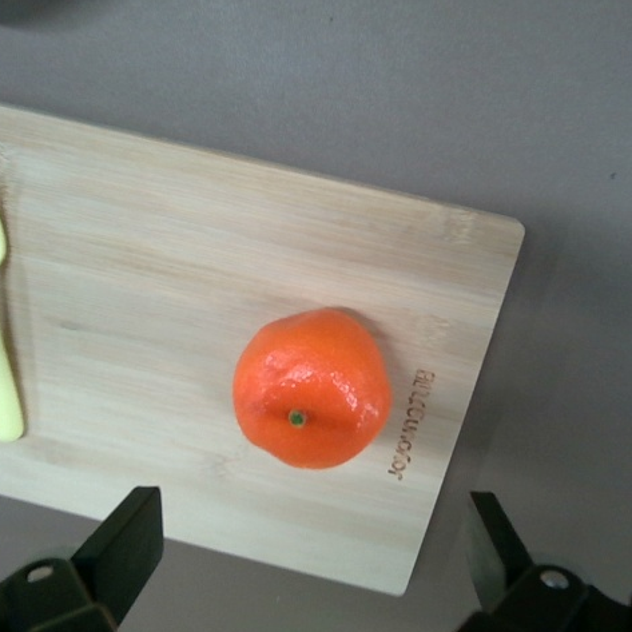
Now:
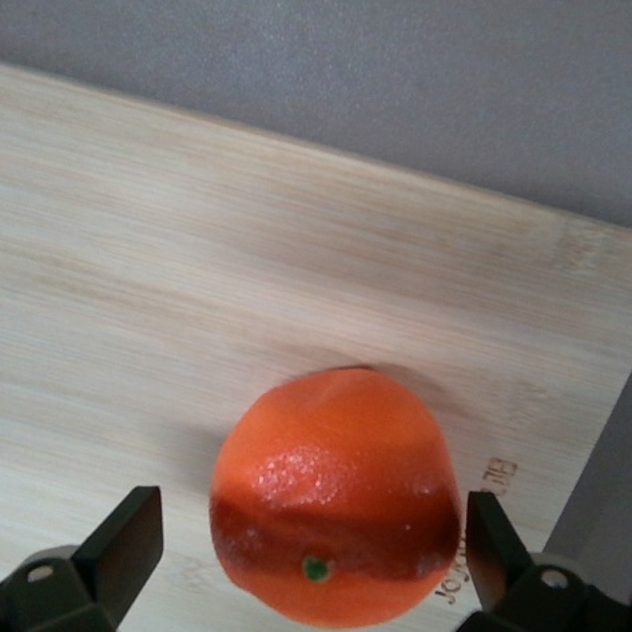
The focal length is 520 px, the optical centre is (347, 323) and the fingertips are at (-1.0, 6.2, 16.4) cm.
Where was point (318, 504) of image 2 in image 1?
[295, 382]
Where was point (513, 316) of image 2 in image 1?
[422, 272]
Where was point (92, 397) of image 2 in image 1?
[150, 340]
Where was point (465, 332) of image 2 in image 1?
[392, 284]
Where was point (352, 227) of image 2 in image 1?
[316, 219]
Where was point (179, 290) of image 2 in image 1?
[208, 264]
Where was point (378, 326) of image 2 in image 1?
[336, 282]
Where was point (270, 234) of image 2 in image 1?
[265, 225]
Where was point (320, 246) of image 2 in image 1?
[296, 232]
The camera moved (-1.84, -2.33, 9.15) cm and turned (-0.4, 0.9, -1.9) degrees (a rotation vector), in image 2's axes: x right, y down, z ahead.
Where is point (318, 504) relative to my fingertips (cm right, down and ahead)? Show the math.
Same point in image 1: (295, 382)
Lens distortion: small
Corrected for the turn = (295, 382) rotated by (0.4, -0.9, 1.9) degrees = (285, 377)
Disparity in y = 377 - 504 = -127 px
Pixels from centre = 377 - 323 = 54 px
Depth = (focal length · move down - pixels from centre · move ahead) / disparity = (520 · (-2.33) - 54 · 9.15) / (-127) = (-1211.6 - 494.1) / (-127) = -1705.7 / (-127) = 13.4 cm
Right of the camera = (x - centre x) · depth / focal length = (318 - 347) · 13.4 / 520 = -0.7 cm
Down from the camera = (y - centre y) · depth / focal length = (504 - 323) · 13.4 / 520 = 4.7 cm
Offset = (right, down, depth) - fingertips = (-0.7, 4.7, 13.4) - (-1.0, 6.2, 16.4) = (0.3, -1.5, -3.0) cm
Would the fingertips close on that exact spot? no
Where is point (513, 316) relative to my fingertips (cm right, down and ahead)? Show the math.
Same point in image 1: (422, 272)
Lens distortion: small
Corrected for the turn = (422, 272) rotated by (0.4, -0.9, 1.9) degrees = (415, 271)
Disparity in x = 415 - 513 = -98 px
Pixels from centre = 415 - 347 = 68 px
Depth = (focal length · move right - pixels from centre · move ahead) / disparity = (520 · (-1.84) - 68 · 9.15) / (-98) = (-956.8 - 622.2) / (-98) = -1579 / (-98) = 16.1 cm
Right of the camera = (x - centre x) · depth / focal length = (513 - 347) · 16.1 / 520 = 5.1 cm
Down from the camera = (y - centre y) · depth / focal length = (316 - 323) · 16.1 / 520 = -0.2 cm
Offset = (right, down, depth) - fingertips = (5.1, -0.2, 16.1) - (-1.0, 6.2, 16.4) = (6.1, -6.4, -0.3) cm
Would the fingertips close on that exact spot? no
